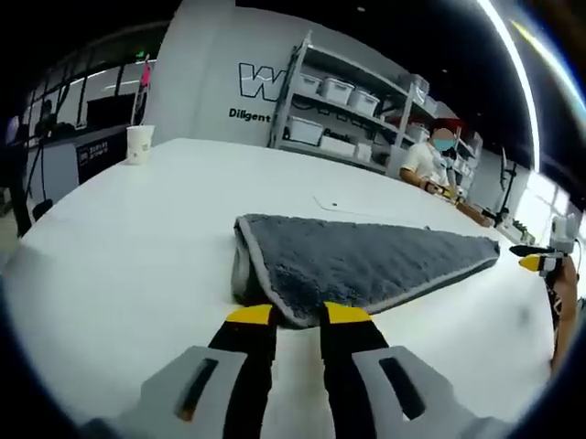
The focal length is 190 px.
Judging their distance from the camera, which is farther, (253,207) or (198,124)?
(198,124)

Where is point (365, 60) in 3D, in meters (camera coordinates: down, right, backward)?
(-2.383, 1.035, -2.039)

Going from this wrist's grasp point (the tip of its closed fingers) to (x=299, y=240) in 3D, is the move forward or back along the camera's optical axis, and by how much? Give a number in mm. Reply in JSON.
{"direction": "forward", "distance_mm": 43}

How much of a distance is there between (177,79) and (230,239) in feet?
7.976

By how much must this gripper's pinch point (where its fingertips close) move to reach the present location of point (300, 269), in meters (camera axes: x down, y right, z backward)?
(-0.014, 0.005, -0.014)

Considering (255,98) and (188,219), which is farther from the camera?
(255,98)

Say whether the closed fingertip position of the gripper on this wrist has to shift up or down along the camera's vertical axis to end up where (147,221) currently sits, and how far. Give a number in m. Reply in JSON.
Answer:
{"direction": "up", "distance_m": 0.048}

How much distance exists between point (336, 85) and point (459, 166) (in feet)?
10.078

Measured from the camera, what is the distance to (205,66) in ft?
4.989

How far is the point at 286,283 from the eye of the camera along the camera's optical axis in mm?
126

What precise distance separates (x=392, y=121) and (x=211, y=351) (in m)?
3.381

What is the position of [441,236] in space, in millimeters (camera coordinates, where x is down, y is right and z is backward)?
(32, 278, -295)

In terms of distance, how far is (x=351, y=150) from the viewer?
2.329m

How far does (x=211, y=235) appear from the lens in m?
0.180

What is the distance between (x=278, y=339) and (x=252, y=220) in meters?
0.102

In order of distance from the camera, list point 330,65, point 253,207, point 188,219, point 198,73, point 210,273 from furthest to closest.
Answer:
point 330,65, point 198,73, point 253,207, point 188,219, point 210,273

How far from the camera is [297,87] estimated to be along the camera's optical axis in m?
1.718

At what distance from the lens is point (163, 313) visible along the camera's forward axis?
92mm

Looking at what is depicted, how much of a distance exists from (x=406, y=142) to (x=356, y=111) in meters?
1.380

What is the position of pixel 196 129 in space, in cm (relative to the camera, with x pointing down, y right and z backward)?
(-108.1, -120.3, -192.0)

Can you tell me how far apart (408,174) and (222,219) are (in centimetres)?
149.5

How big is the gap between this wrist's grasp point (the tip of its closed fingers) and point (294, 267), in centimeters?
2.1

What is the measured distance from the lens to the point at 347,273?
0.150 m

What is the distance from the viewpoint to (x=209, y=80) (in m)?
1.722

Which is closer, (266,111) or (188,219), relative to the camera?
(188,219)

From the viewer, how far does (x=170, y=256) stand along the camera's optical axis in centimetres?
13.8

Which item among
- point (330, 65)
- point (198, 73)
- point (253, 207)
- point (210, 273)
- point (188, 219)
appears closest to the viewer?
point (210, 273)
